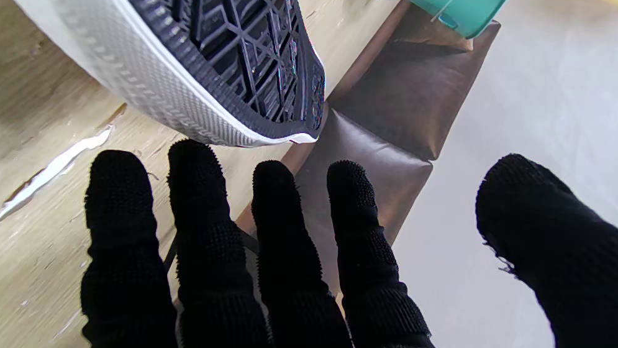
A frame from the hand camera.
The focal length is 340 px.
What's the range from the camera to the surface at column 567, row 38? About 26.3 inches.
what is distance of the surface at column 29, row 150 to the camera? About 4.8 inches.
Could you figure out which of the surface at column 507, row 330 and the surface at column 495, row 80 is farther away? The surface at column 495, row 80.
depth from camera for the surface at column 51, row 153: About 5.2 inches.
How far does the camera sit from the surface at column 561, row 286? About 2.5 inches.
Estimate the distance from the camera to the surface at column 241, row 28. About 4.1 inches.
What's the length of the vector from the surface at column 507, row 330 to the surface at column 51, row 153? About 22.1 inches.
